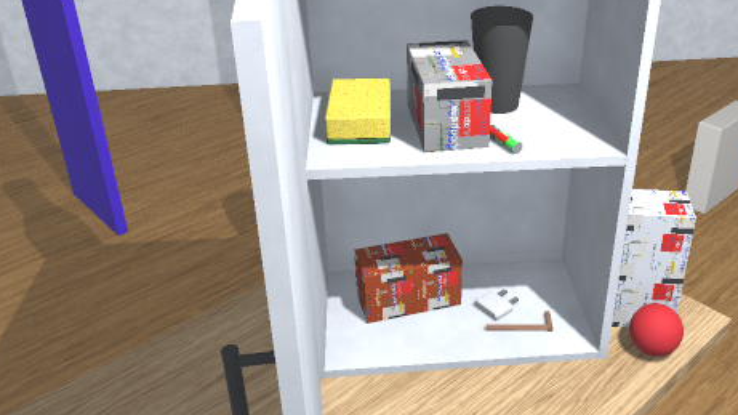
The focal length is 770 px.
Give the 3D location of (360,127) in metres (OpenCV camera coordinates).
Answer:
(-0.008, -0.088, 0.841)

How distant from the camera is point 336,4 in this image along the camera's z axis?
91.4 centimetres

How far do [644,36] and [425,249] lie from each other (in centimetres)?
42.2

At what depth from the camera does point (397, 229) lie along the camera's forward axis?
3.578 feet

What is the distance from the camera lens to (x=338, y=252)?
1109 millimetres

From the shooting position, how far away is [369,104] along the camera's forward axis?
0.860 metres

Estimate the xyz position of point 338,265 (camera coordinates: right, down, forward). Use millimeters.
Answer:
(-42, 82, 1121)

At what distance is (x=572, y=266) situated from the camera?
3.495ft

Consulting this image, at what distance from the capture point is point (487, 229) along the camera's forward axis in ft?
3.590

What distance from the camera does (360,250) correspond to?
1.035 m

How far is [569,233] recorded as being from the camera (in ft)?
3.519

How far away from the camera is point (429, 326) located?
1.017 metres

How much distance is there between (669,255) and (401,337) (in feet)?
1.172

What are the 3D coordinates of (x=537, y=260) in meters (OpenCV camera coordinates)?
(0.249, 0.078, 1.125)

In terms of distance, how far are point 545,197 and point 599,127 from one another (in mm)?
217

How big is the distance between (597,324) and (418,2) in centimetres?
45.8
